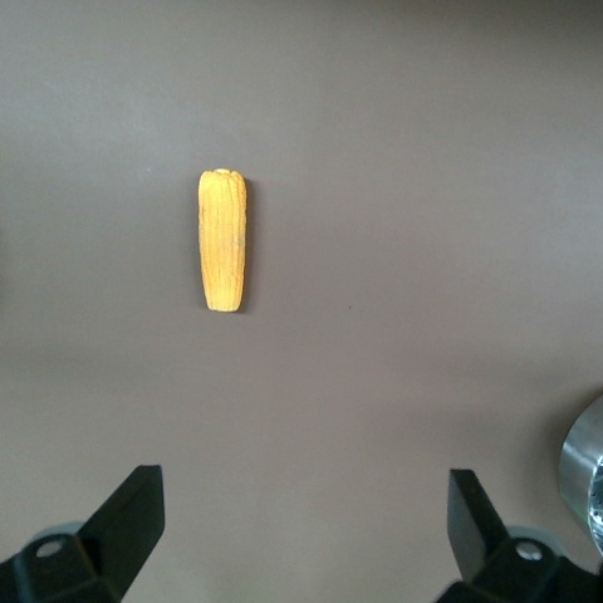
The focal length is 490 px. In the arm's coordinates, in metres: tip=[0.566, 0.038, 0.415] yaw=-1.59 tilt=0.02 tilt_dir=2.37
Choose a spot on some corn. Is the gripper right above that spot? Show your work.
Corn: at (222, 191)
Going straight down, the gripper lands at: (333, 309)
Gap right in the picture ≈ -0.114 m
Gap up in the picture ≈ 0.134 m
Picture right, in the arm's axes = (cos(yaw), sin(yaw)) = (cos(-1.59), sin(-1.59)) = (-0.019, -1.000)
Picture up, in the arm's axes = (-sin(yaw), cos(yaw)) = (1.000, -0.019)
Move = gap right × picture right + gap up × picture up = -0.114 × (-0.019, -1.000) + 0.134 × (1.000, -0.019) = (0.136, 0.111) m
Goal = tip + move = (0.566, 0.038) + (0.136, 0.111) = (0.702, 0.149) m
Distance to move = √(0.136² + 0.111²) = 0.176 m
Lined up (within 0.02 m)? 0.176 ≥ 0.02, so no
